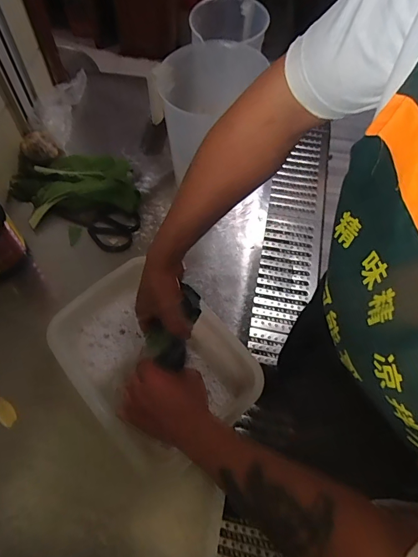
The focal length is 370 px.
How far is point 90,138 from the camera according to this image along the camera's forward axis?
93.9cm

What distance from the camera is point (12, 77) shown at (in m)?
0.791

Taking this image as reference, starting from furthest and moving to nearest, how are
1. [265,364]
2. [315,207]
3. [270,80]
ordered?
[315,207] → [265,364] → [270,80]

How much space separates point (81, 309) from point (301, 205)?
1.389 metres

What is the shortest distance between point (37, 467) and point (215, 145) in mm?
574

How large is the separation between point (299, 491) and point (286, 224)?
1.471m

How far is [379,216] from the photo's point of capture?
0.348 metres

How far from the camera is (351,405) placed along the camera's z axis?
48.71 inches

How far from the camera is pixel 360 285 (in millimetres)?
364

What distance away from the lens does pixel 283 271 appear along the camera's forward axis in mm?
1646

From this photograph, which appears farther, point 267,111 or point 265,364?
point 265,364

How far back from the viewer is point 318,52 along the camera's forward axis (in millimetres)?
349

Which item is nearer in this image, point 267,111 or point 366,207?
point 366,207

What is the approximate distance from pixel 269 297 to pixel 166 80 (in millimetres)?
1036

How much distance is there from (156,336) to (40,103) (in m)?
0.686

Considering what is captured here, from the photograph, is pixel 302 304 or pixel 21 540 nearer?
pixel 21 540

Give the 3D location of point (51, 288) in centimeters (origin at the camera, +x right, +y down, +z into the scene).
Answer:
(-33.7, 2.0, 76.0)

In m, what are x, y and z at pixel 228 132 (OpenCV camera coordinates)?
(0.020, -0.163, 0.424)

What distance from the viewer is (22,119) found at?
824mm

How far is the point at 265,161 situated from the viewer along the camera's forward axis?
446 millimetres

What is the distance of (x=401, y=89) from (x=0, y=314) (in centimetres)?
74.4

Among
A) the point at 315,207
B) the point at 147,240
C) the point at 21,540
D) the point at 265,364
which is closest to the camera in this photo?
the point at 21,540

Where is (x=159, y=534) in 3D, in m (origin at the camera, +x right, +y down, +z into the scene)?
(-0.078, 0.403, 0.569)
